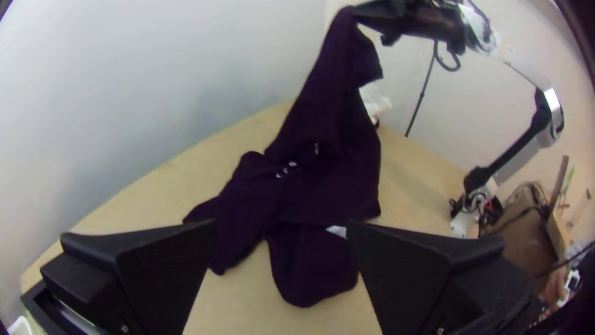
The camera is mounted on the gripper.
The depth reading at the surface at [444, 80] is 104.6 centimeters.
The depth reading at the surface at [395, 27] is 21.8 centimeters.
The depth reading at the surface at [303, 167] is 45.2 centimeters.
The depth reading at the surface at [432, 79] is 110.9 centimeters.
